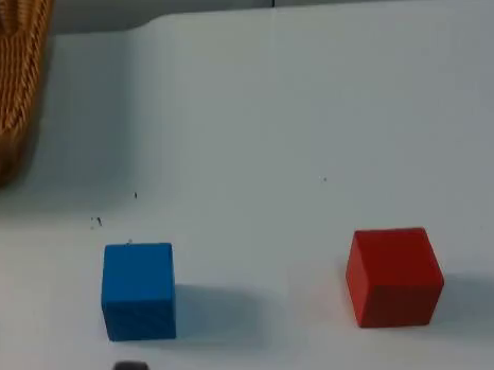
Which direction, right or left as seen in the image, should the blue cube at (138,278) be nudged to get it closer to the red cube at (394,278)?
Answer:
Right
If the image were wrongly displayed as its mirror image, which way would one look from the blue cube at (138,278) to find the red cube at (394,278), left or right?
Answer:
Left
